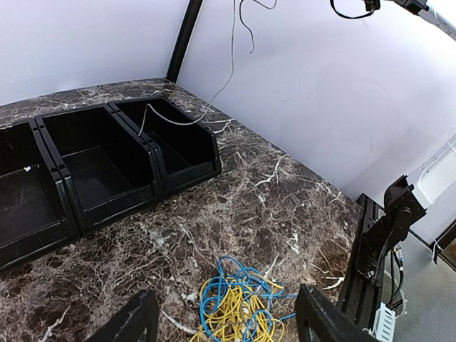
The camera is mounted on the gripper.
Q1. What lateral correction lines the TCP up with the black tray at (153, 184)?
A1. The arm's lateral step to align the jaws with the black tray at (153, 184) is 8.9 cm left.

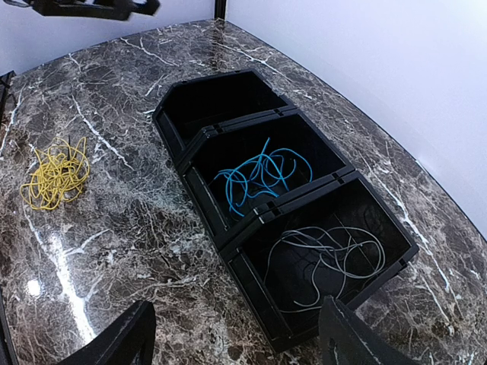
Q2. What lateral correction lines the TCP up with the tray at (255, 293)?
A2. The arm's lateral step to align the jaws with the tray at (255, 293) is 1.7 cm right.

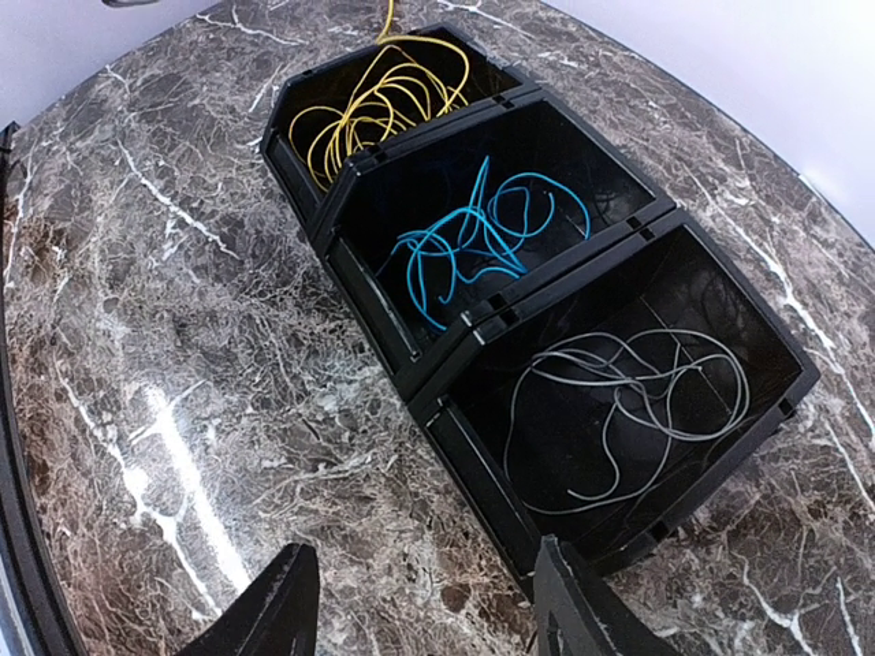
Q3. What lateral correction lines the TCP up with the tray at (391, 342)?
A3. The arm's lateral step to align the jaws with the tray at (391, 342) is 1.8 cm left.

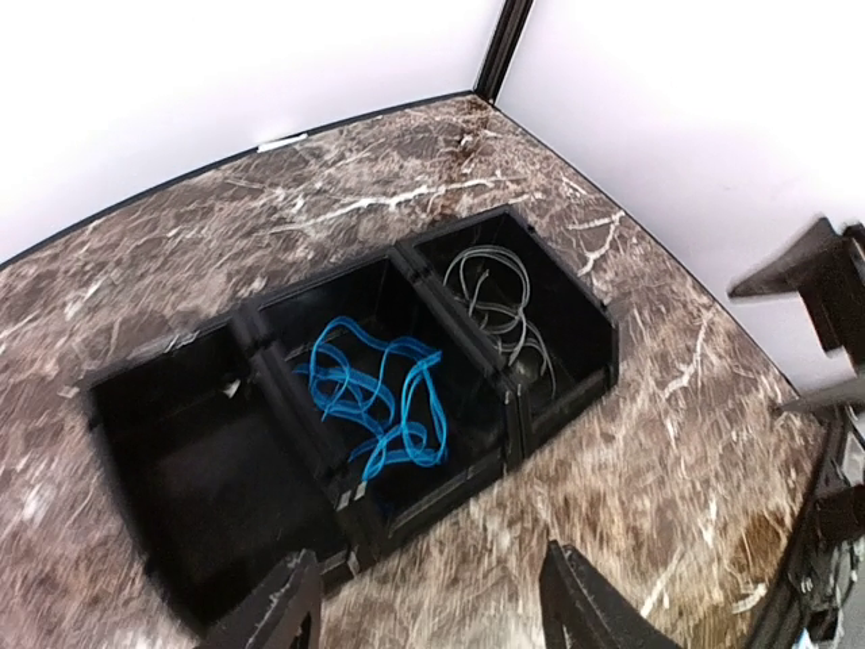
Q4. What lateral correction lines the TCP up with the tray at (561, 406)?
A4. The arm's lateral step to align the jaws with the tray at (561, 406) is 10.0 cm right.

